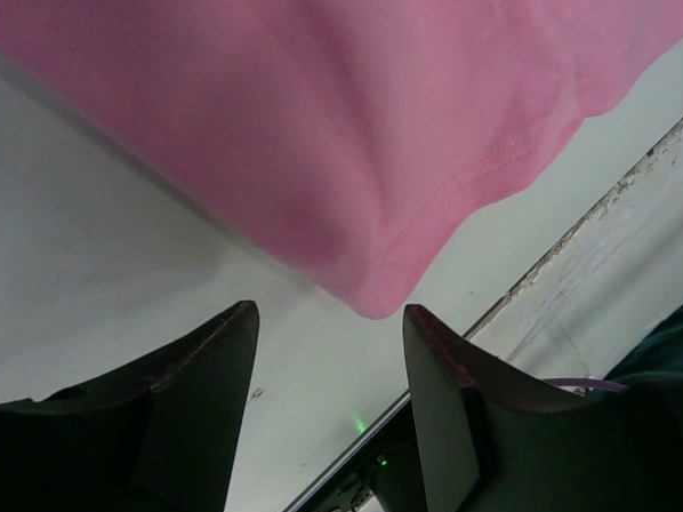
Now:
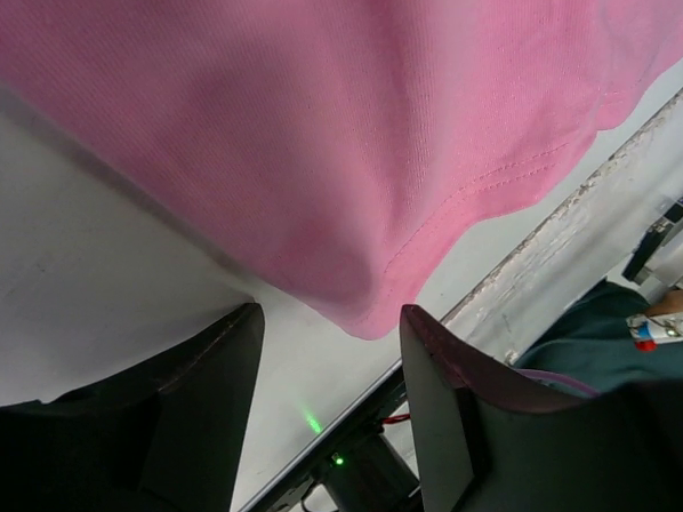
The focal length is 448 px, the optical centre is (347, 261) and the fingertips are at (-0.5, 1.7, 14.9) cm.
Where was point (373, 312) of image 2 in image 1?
[376, 293]
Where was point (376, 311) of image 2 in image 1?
[380, 292]
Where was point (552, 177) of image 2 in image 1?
[537, 161]
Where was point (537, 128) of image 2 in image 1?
[512, 115]
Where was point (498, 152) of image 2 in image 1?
[481, 141]
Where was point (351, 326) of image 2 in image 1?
[358, 304]
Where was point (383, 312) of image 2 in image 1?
[386, 292]
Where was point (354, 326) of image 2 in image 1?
[361, 304]
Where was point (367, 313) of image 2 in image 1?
[370, 292]
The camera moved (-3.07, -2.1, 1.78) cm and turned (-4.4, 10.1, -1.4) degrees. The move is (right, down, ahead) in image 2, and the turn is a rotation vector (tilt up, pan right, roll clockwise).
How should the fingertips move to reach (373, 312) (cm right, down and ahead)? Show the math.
Same point in image 1: (376, 293)
Lens distortion: small
With the camera's turn undone = (376, 293) rotated by (4.4, -10.1, 1.4) degrees = (296, 258)
Parallax in x = 296 − 373 = -77 px
Pixels from centre = 296 − 347 = -51 px
Depth = (focal length × move right − pixels from centre × move ahead) / parallax = (448 × (-3.07) − (-51) × 1.78) / (-77) = (-1375.36 − (-90.78)) / (-77) = -1284.58 / (-77) = 16.7 cm
Right of the camera = (x − centre x) × depth / focal length = (373 − 347) × 16.7 / 448 = 1.0 cm
Down from the camera = (y − centre y) × depth / focal length = (312 − 261) × 16.7 / 448 = 1.9 cm
Offset = (right, down, depth) − fingertips = (1.0, 1.9, 16.7) − (-0.5, 1.7, 14.9) = (1.5, 0.2, 1.8) cm
Would the fingertips close on that exact spot? maybe
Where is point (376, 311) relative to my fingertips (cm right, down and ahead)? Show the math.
Same point in image 1: (380, 292)
Lens distortion: small
With the camera's turn undone = (380, 292) rotated by (4.4, -10.1, 1.4) degrees = (300, 257)
Parallax in x = 300 − 376 = -76 px
Pixels from centre = 300 − 347 = -47 px
Depth = (focal length × move right − pixels from centre × move ahead) / parallax = (448 × (-3.07) − (-47) × 1.78) / (-76) = (-1375.36 − (-83.66)) / (-76) = -1291.7 / (-76) = 17.0 cm
Right of the camera = (x − centre x) × depth / focal length = (376 − 347) × 17.0 / 448 = 1.1 cm
Down from the camera = (y − centre y) × depth / focal length = (311 − 261) × 17.0 / 448 = 1.9 cm
Offset = (right, down, depth) − fingertips = (1.1, 1.9, 17.0) − (-0.5, 1.7, 14.9) = (1.6, 0.2, 2.1) cm
Would the fingertips close on that exact spot? maybe
